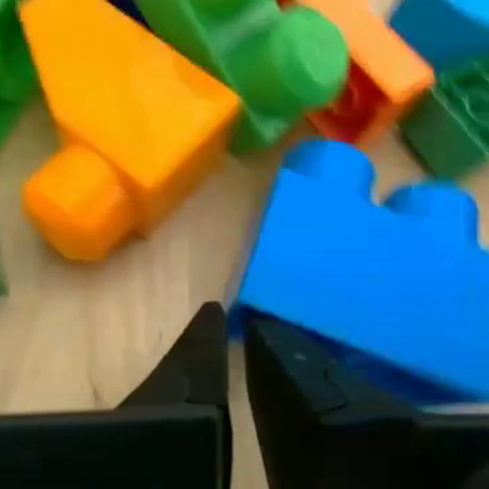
Reading the image line by line, starting at the top like a page of text, which of the orange brick near column 144, row 110 or the blue brick near column 379, row 276 comes earlier? the orange brick
If your eyes travel down the frame, which of the blue brick near column 379, row 276 or the orange brick near column 144, row 110 is the final one they meet? the blue brick
Which side of the blue brick near column 379, row 276, left or right from the camera's view, can a gripper come in from sideways with no risk of bumping the orange brick near column 144, row 110? right
From the camera's view, is the claim 'the blue brick near column 379, row 276 is not right of the orange brick near column 144, row 110' mistaken? yes
